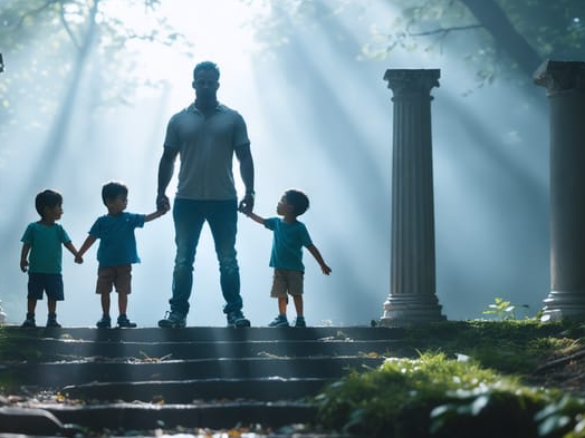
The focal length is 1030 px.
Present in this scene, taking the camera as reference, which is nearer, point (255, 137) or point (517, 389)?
point (517, 389)

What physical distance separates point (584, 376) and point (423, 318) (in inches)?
139

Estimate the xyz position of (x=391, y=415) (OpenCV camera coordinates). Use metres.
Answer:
(0.60, 1.21, 6.41)

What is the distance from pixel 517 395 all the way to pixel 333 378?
2.14 m

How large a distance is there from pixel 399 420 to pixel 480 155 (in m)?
28.2

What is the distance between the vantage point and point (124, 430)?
6.88 metres

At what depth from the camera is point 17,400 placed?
7.30 meters

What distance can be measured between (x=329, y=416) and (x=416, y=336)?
11.4ft

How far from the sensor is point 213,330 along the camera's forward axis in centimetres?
968

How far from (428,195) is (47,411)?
6.11m

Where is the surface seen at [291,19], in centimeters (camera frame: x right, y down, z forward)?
(-2, -736, 3775)

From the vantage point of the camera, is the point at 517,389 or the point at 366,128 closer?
the point at 517,389

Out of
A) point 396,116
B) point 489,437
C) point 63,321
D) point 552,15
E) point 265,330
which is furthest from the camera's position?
point 63,321

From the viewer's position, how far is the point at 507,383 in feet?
21.8

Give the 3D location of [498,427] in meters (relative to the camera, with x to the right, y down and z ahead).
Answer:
(1.18, 1.20, 6.03)

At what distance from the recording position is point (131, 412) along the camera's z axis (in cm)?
700

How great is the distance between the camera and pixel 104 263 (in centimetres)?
1011

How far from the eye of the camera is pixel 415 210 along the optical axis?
38.5ft

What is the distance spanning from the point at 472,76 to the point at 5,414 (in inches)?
1070

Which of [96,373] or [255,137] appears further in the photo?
[255,137]

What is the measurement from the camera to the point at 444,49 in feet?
106

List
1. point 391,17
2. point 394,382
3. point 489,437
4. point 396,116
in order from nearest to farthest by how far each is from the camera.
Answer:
point 489,437 < point 394,382 < point 396,116 < point 391,17

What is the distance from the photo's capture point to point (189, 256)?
988cm
